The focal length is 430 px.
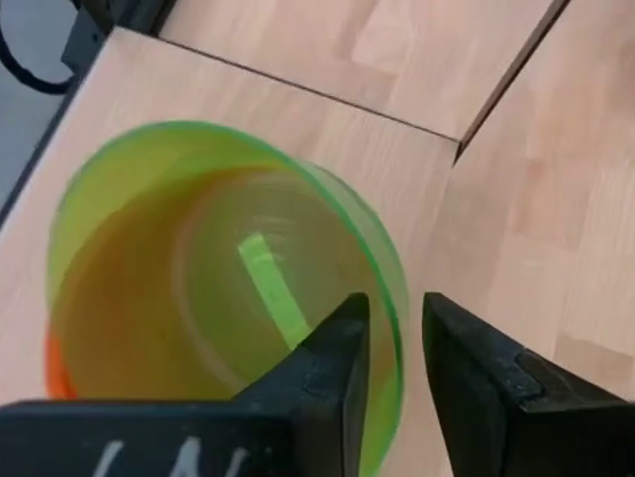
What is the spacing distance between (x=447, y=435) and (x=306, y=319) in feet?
0.256

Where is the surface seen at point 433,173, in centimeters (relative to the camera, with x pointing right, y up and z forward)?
(5.8, 3.2, 21.0)

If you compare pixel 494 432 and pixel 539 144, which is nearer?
pixel 494 432

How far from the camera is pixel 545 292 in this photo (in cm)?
24.2

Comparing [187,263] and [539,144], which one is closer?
[187,263]

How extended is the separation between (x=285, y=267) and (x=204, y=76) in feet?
0.424

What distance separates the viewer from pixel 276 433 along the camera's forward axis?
3.4 centimetres

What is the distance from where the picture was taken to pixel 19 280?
0.689ft

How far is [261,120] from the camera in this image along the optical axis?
0.732 ft

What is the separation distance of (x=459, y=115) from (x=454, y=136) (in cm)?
1.6

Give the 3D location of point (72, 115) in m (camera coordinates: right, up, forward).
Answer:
(-0.122, 0.062, 0.229)

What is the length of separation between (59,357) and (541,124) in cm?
28.0

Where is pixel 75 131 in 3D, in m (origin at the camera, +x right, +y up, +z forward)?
(-0.120, 0.053, 0.227)

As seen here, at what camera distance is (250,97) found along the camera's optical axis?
227mm

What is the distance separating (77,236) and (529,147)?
0.249 meters

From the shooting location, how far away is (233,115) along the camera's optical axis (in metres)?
0.225

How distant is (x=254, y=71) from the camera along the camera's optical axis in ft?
0.930

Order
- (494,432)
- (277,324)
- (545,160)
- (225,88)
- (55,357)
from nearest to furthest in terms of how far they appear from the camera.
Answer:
(494,432) → (55,357) → (277,324) → (225,88) → (545,160)

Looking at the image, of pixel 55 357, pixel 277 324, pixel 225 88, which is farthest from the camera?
pixel 225 88

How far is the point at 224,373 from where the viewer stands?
0.161 m

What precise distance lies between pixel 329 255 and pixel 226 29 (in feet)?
0.678

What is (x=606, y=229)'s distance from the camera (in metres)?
0.249

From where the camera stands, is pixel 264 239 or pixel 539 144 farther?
pixel 539 144
